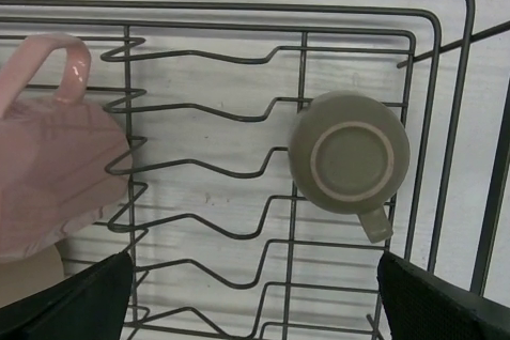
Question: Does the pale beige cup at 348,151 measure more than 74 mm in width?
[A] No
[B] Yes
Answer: A

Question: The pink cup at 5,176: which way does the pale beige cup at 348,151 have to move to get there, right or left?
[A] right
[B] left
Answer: B

